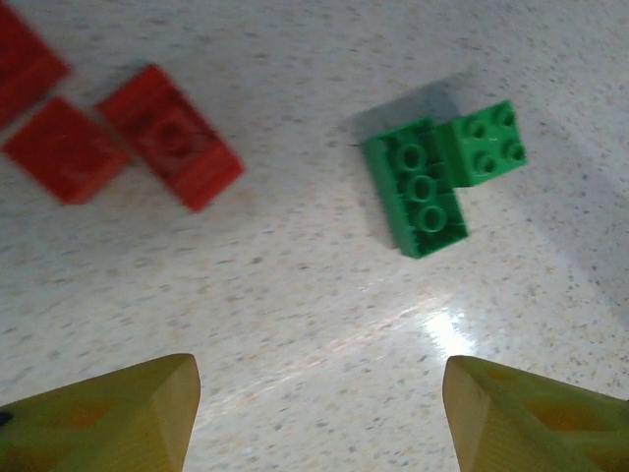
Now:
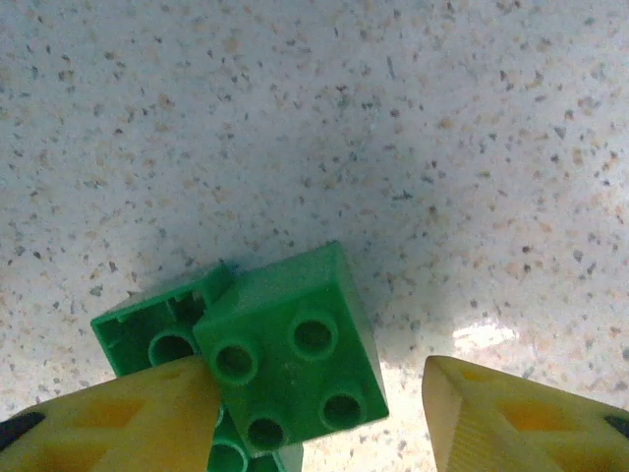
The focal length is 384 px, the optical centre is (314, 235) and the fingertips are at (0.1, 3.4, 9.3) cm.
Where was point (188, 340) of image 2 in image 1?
[418, 148]
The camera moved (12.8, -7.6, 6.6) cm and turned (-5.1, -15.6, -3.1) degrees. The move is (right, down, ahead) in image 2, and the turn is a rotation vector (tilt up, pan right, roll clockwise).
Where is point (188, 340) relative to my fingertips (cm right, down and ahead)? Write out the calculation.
Match in image 1: (418, 148)
Lens distortion: small
Without the rotation = (418, 148) rotated by (5.1, 15.6, 3.1) degrees = (554, 107)
Parallax in x = 554 − 188 = 366 px
Pixels from centre = 554 − 314 = 240 px
Depth = (focal length × move right − pixels from centre × move ahead) / parallax = (384 × 12.8 − 240 × 6.6) / 366 = (4915.2 − 1584) / 366 = 3331.2 / 366 = 9.1 cm
Right of the camera = (x − centre x) × depth / focal length = (188 − 314) × 9.1 / 384 = -3.0 cm
Down from the camera = (y − centre y) × depth / focal length = (340 − 235) × 9.1 / 384 = 2.5 cm
From the fingertips = (right, down, depth) − fingertips = (-3.0, 2.5, 9.1) − (0.1, 3.4, 9.3) = (-3.1, -0.9, -0.2) cm
Between the fingers? maybe
